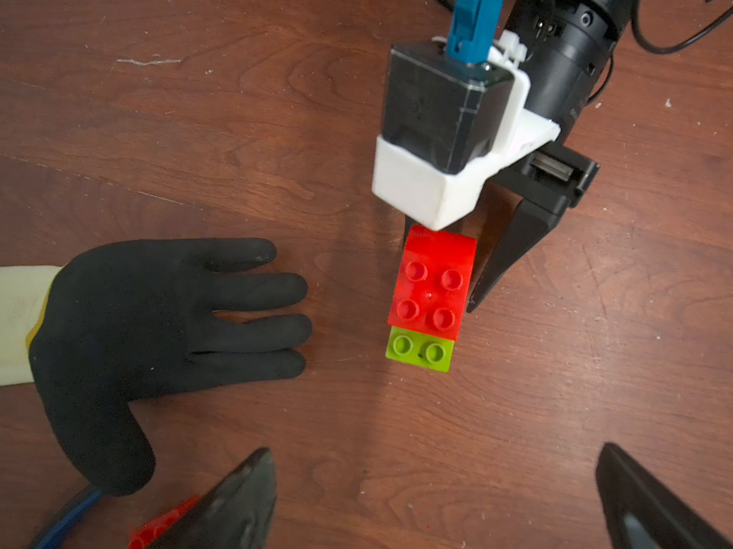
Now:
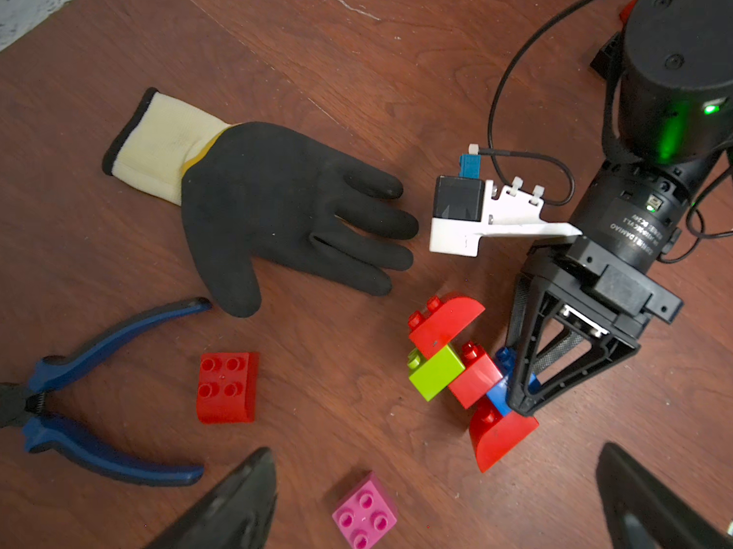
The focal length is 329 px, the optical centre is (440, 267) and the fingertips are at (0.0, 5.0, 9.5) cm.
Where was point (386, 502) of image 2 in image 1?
out of view
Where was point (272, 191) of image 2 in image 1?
[129, 322]
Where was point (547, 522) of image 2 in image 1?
[569, 528]
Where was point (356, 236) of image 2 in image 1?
[237, 330]
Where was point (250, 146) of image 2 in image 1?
[84, 285]
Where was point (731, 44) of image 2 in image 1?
out of view
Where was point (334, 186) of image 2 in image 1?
[194, 283]
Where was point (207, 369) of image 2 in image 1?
out of view
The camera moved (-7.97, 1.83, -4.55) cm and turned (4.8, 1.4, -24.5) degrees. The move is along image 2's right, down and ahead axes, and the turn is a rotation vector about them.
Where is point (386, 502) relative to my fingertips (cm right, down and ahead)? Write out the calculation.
In image 1: out of view, so can't triangulate
Depth: about 22.8 cm
Right of the camera: about -3.7 cm
Down from the camera: about 15.3 cm
Offset = (right, down, depth) - fingertips = (-3.7, 15.3, 22.8) - (0.0, 5.0, 9.5) = (-3.7, 10.3, 13.3) cm
Between the fingers? no
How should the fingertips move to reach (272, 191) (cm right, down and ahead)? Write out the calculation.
In image 1: (129, 322)
Lens distortion: small
With the camera's turn undone = (129, 322) rotated by (-4.8, -1.4, 24.5) degrees = (113, 211)
Shift in x = 113 - 272 = -159 px
Pixels from centre = 113 - 440 = -327 px
Depth = (focal length * move right - pixels from centre * move ahead) / shift = (329 * (-7.97) - (-327) * (-4.55)) / (-159) = (-2622.13 - 1487.85) / (-159) = -4109.98 / (-159) = 25.8 cm
Right of the camera: about -13.1 cm
Down from the camera: about -5.6 cm
Offset = (right, down, depth) - fingertips = (-13.1, -5.6, 25.8) - (0.0, 5.0, 9.5) = (-13.1, -10.6, 16.3) cm
Between the fingers? no
